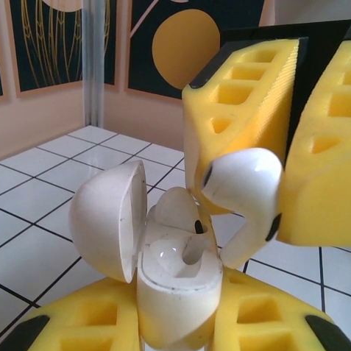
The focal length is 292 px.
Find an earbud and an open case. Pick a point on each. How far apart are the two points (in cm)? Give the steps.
Earbud: pixel (245, 187), depth ≈ 5.5 cm
Open case: pixel (175, 291), depth ≈ 6.1 cm
Difference in the image plane ≈ 2.6 cm
Depth difference = 6.1 − 5.5 = 0.6 cm
Distance = √(difference in the image plane² + depth difference²) = √(2.6² + 0.6²) = 2.7 cm
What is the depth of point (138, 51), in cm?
74.4
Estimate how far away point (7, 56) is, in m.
0.57
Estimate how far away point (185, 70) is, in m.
0.71
